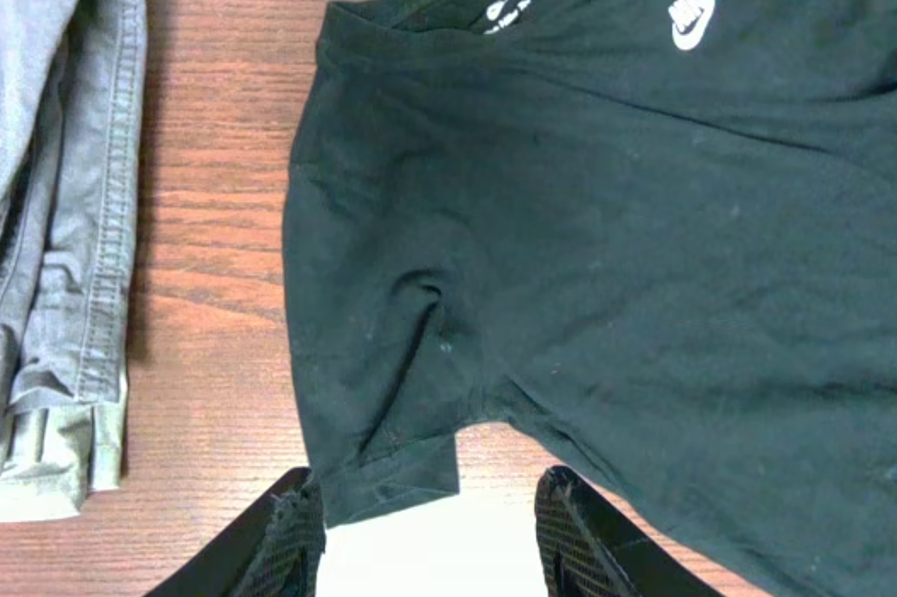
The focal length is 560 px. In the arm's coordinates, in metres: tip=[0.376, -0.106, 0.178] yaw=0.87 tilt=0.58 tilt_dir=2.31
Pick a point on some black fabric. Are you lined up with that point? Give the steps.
Black fabric: pixel (628, 230)
Where the gripper would land: (396, 411)
Gap right in the picture ≈ 0.121 m
Gap up in the picture ≈ 0.095 m
Picture right, in the arm's axes = (cos(yaw), sin(yaw)) = (cos(0.87), sin(0.87)) = (0.645, 0.764)
Picture up, in the arm's axes = (-sin(yaw), cos(yaw)) = (-0.764, 0.645)
Move = gap right · picture right + gap up · picture up = 0.121 · (0.645, 0.764) + 0.095 · (-0.764, 0.645) = (0.005, 0.154) m
Goal = tip + move = (0.376, -0.106) + (0.005, 0.154) = (0.381, 0.048) m
Length of the move = √(0.005² + 0.154²) = 0.154 m
Lined up (within 0.02 m)? 0.154 ≥ 0.02, so no
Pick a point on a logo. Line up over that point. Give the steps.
Logo: pixel (697, 19)
Where the gripper would land: (396, 411)
Gap right in the picture ≈ 0.165 m
Gap up in the picture ≈ 0.217 m
Picture right, in the arm's axes = (cos(yaw), sin(yaw)) = (cos(0.87), sin(0.87)) = (0.645, 0.764)
Picture up, in the arm's axes = (-sin(yaw), cos(yaw)) = (-0.764, 0.645)
Move = gap right · picture right + gap up · picture up = 0.165 · (0.645, 0.764) + 0.217 · (-0.764, 0.645) = (-0.059, 0.266) m
Goal = tip + move = (0.376, -0.106) + (-0.059, 0.266) = (0.317, 0.160) m
Length of the move = √((-0.059)² + 0.266²) = 0.272 m
Lined up already (within 0.02 m)? 0.272 ≥ 0.02, so no
